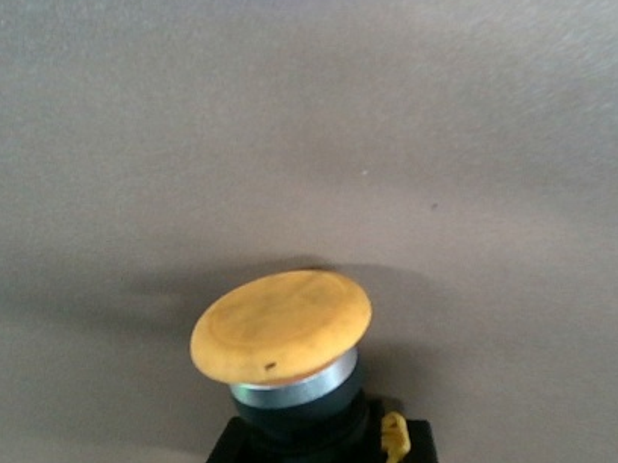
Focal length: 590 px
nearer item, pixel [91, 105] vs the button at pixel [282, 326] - the button at pixel [282, 326]
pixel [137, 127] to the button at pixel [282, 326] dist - 2.3 inches
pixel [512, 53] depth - 5.0 inches
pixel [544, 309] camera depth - 5.8 inches
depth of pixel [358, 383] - 5.1 inches
